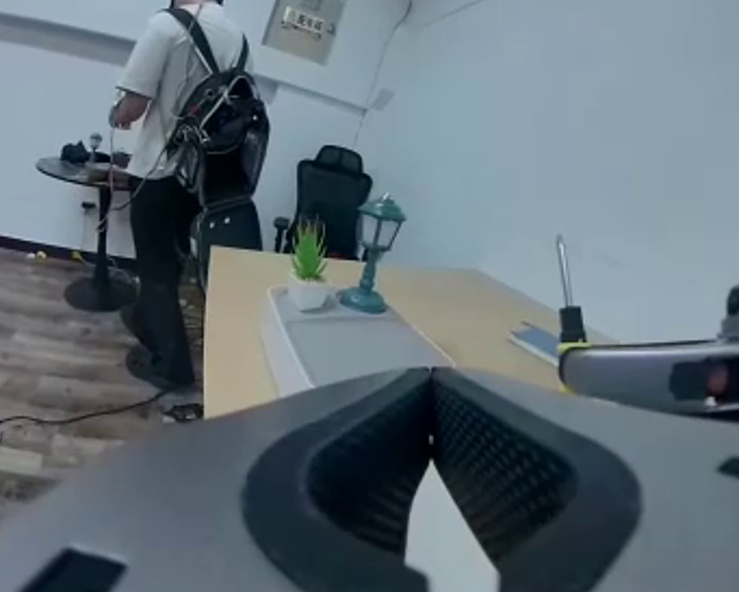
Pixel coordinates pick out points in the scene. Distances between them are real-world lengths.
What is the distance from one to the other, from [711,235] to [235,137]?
4.713ft

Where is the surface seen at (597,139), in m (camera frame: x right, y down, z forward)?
(0.739, -0.475, 0.814)

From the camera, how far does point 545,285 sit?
105.8cm

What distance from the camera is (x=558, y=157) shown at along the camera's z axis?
3.133 ft

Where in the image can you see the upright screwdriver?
(566, 296)

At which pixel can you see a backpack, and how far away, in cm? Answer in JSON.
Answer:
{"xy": [187, 168], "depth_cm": 93.9}

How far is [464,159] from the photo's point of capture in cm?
137.7

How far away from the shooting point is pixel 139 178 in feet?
3.270

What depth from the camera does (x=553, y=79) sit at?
91.1 centimetres

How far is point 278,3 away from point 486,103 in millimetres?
1558

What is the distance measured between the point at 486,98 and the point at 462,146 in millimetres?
257

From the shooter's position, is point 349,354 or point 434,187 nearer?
point 349,354

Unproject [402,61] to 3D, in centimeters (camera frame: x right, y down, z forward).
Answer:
(18.4, -159.9, 185.9)

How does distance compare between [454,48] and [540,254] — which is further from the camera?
[454,48]

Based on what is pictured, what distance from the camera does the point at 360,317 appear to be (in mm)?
514

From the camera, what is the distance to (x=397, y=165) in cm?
189.6

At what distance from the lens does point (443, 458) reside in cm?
10.3

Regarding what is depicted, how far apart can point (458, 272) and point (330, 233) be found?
3.855ft

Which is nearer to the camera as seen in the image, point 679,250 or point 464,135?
point 679,250
